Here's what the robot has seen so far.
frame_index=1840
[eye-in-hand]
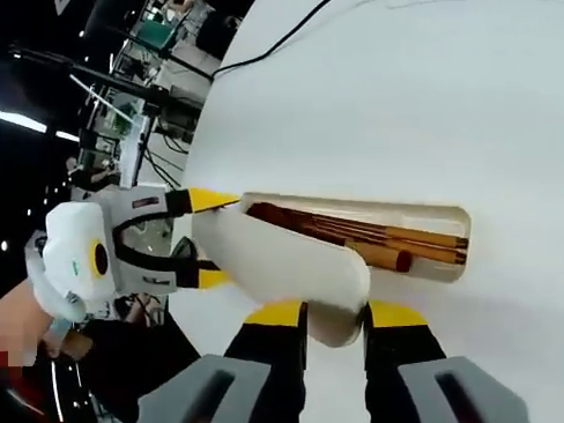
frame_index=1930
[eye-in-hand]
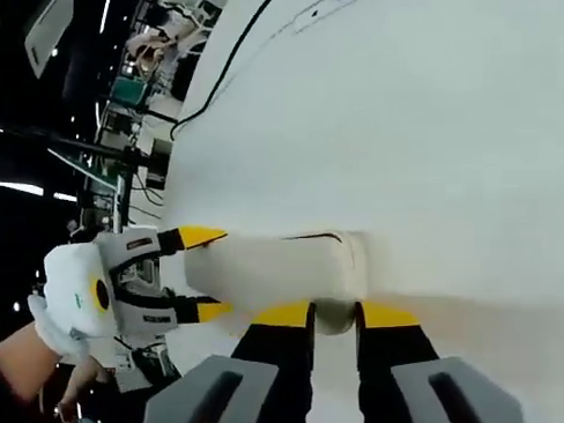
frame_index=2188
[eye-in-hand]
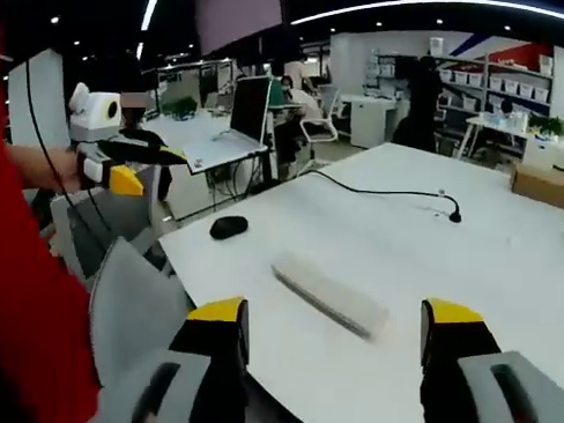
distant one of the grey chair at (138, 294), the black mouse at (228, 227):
black mouse
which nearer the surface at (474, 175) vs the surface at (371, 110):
surface at (474, 175)
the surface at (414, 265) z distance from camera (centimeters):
43.4
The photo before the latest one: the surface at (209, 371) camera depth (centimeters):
6.1
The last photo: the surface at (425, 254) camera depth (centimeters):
45.4
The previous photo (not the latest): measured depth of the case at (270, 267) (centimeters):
16.4
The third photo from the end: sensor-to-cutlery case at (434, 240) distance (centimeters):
14.3
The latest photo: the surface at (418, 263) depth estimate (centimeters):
43.7
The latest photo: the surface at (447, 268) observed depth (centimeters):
40.5
